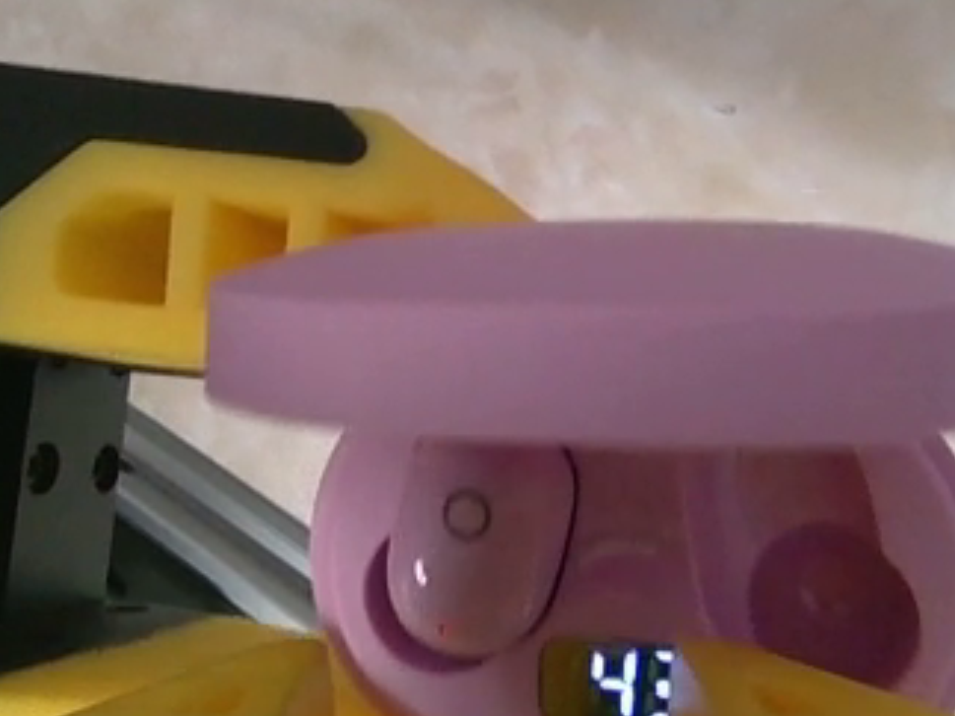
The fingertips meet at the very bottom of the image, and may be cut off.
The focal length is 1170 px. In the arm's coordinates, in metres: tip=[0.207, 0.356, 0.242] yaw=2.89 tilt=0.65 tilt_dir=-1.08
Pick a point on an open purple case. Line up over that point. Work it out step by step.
Open purple case: pixel (628, 329)
Where the gripper would land: (537, 672)
Offset right in the image ≈ 0.019 m
Offset up in the image ≈ 0.031 m
Image right, in the arm's axes = (cos(yaw), sin(yaw)) = (cos(2.89), sin(2.89)) = (-0.969, 0.249)
Image up, in the arm's axes = (-sin(yaw), cos(yaw)) = (-0.249, -0.969)
Move = offset right · image right + offset up · image up = 0.019 · (-0.969, 0.249) + 0.031 · (-0.249, -0.969) = (-0.026, -0.025) m
Goal = tip + move = (0.207, 0.356) + (-0.026, -0.025) = (0.181, 0.331) m
Distance to move = √((-0.026)² + (-0.025)²) = 0.036 m
Lined up to begin with (within 0.02 m)? 0.036 ≥ 0.02, so no
